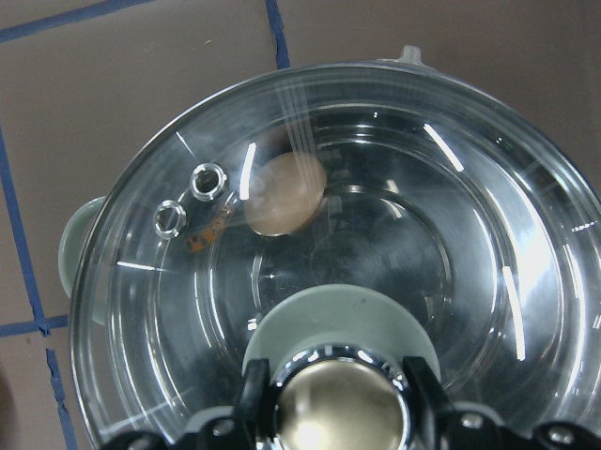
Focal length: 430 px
From the lens, the point at column 499, row 395 is about 21.6 cm away.
The point at column 134, row 297 appears at a camera distance of 21.3 cm.
The distance separating the point at column 134, row 297 and the point at column 539, row 67 is roughly 30.5 cm.
The distance between the lens and the point at column 372, row 165 is 22.1 cm.
The point at column 441, row 119 sits 19.3 cm from the camera.
